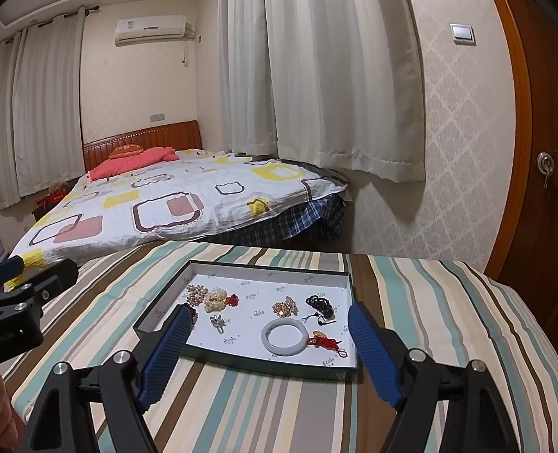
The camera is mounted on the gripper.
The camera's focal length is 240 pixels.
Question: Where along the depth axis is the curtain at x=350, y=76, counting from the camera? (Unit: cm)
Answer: 83.9 centimeters.

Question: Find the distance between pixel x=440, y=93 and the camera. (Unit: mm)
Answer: 613 millimeters.

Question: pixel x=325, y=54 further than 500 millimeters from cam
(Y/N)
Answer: Y.

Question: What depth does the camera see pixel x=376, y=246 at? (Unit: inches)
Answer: 41.7 inches.

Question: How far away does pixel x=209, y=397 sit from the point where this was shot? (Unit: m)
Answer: 0.238 meters.

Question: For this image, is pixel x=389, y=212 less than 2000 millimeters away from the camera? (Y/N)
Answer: Y.

